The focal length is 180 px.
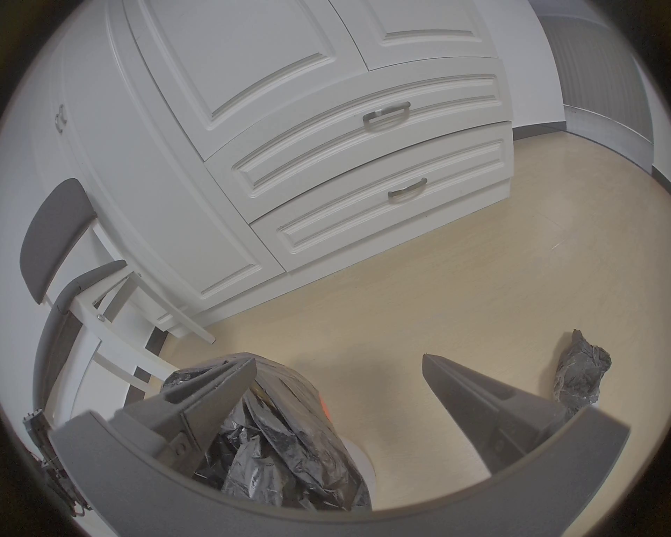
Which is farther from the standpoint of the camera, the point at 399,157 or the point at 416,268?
the point at 416,268

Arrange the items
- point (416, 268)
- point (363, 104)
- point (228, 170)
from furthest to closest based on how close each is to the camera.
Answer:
point (416, 268), point (228, 170), point (363, 104)

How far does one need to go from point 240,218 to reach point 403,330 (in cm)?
45.9

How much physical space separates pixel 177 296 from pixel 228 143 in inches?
22.72

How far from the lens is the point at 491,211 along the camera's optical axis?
1.482 feet

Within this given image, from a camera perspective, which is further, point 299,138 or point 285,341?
point 285,341

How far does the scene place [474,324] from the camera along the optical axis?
28.6 centimetres

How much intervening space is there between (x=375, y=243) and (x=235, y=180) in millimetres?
402

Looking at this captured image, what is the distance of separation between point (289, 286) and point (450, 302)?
463mm

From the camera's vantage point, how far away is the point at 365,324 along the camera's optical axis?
1.309ft

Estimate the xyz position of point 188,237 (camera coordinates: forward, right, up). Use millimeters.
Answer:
(417, -413, 88)

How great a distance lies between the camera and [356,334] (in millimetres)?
391

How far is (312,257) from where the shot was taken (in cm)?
51.4

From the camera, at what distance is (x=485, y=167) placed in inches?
15.12

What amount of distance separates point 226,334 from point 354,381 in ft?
1.700

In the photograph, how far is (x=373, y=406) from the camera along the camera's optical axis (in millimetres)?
269

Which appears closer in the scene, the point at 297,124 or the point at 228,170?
the point at 297,124

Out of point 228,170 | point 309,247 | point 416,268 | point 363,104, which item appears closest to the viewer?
point 363,104

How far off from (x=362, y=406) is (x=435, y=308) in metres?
0.241

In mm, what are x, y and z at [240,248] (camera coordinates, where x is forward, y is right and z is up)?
(465, -261, 58)

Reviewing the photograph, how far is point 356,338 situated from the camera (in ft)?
1.255

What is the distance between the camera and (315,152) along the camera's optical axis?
34.3cm

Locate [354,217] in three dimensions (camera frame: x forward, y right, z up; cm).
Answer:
(45.4, 4.9, 13.2)
